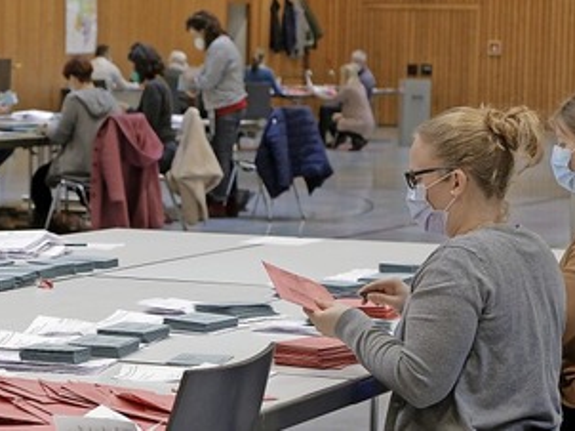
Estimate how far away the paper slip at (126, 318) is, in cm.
410.2
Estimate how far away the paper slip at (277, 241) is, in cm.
609.0
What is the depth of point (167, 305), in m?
4.32
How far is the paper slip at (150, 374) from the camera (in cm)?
341.0
